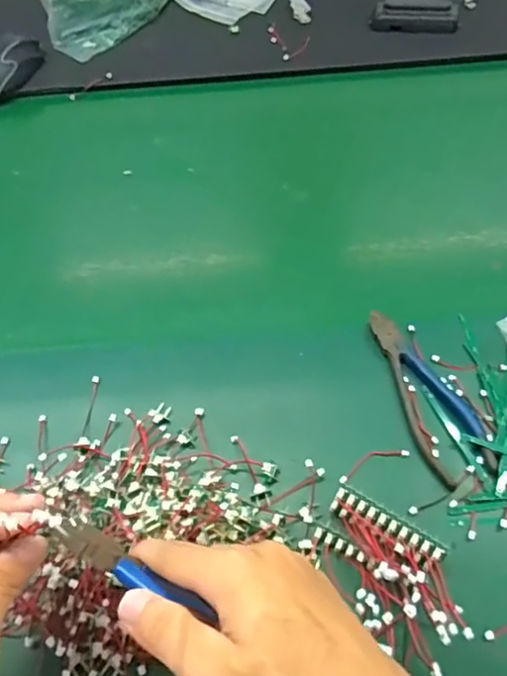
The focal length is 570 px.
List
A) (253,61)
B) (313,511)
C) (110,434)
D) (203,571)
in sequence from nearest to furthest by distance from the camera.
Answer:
(203,571) < (313,511) < (110,434) < (253,61)

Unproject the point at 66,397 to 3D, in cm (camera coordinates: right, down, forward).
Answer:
(-14.7, 4.7, 45.0)

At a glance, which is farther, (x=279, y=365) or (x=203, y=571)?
(x=279, y=365)

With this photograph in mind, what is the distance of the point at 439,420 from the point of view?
42.0cm

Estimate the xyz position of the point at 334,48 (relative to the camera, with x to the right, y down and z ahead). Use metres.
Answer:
(0.105, -0.375, 0.749)

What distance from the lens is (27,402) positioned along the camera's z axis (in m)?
0.449

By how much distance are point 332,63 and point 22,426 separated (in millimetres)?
578

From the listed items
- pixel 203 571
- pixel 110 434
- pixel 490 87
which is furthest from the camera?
pixel 490 87

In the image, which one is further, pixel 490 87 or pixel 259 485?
pixel 490 87

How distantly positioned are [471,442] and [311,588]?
0.199 m

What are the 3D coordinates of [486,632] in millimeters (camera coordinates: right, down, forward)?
(140, 177, 341)

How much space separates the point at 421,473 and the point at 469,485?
3.2cm

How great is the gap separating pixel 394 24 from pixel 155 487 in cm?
68.7

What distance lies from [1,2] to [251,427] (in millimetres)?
854

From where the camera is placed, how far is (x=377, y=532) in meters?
0.361

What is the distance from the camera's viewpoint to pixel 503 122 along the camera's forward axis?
0.652 metres

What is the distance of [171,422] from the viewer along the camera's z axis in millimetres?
433

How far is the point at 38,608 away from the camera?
352mm

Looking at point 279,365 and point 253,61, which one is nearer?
point 279,365

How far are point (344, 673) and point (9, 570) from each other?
0.524ft

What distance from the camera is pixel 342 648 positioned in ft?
0.778

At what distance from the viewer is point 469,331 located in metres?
0.464

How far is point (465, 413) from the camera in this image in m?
0.420
